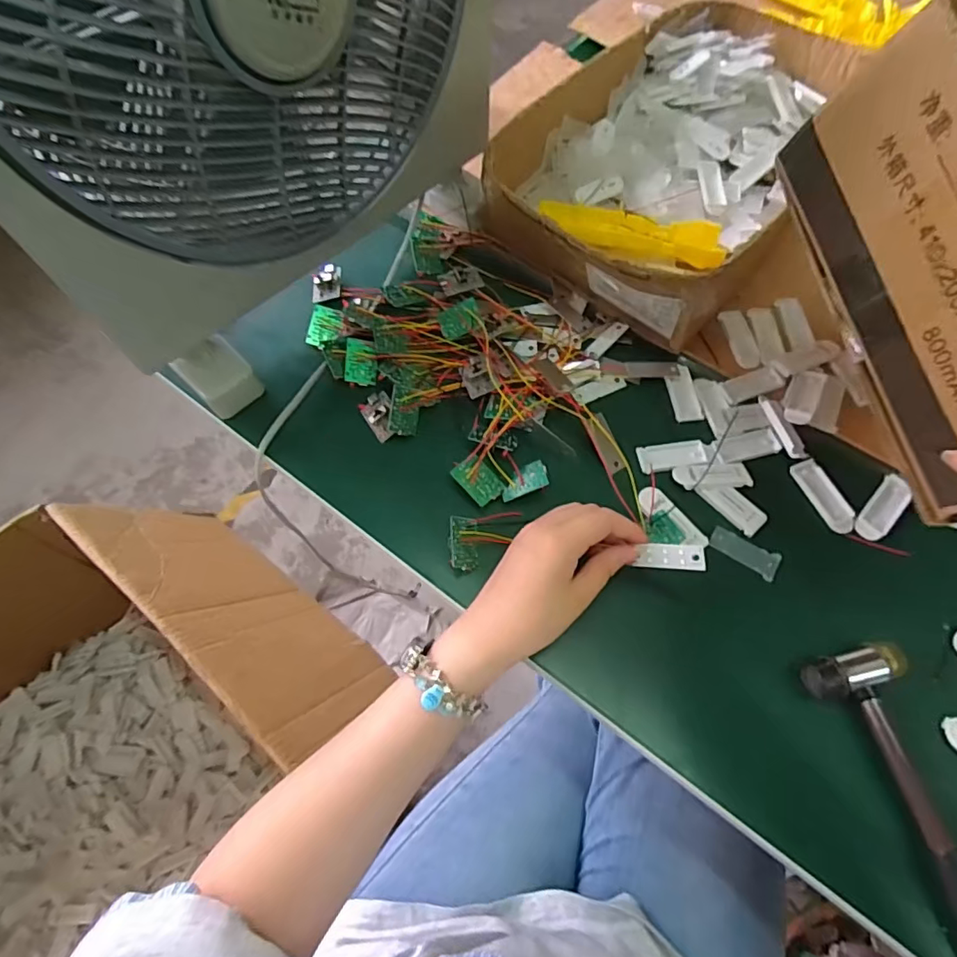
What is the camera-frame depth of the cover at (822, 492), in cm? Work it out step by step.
Opposite edges: (797, 463), (851, 533)
Physical span across the line of sight ≈ 6.6 cm
Span in pixels = √((851 - 797)² + (533 - 463)²) = 88 px
Focal length ≈ 540 px
Depth = focal length × physical span / span in pixels = 540 × 6.6 / 88 = 40.5 cm
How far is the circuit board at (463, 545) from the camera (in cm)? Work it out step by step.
Opposite edges: (461, 516), (464, 574)
Physical span across the line of sight ≈ 4.0 cm
Span in pixels = √((464 - 461)² + (574 - 516)²) = 58 px
Depth = focal length × physical span / span in pixels = 540 × 4.0 / 58 = 37.2 cm
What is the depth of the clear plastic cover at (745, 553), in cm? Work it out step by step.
Opposite edges: (709, 537), (778, 570)
Physical span across the line of sight ≈ 5.4 cm
Span in pixels = √((778 - 709)² + (570 - 537)²) = 76 px
Depth = focal length × physical span / span in pixels = 540 × 5.4 / 76 = 38.4 cm
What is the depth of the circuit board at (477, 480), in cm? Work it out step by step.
Opposite edges: (463, 460), (494, 501)
Physical span across the line of sight ≈ 3.8 cm
Span in pixels = √((494 - 463)² + (501 - 460)²) = 51 px
Depth = focal length × physical span / span in pixels = 540 × 3.8 / 51 = 40.2 cm
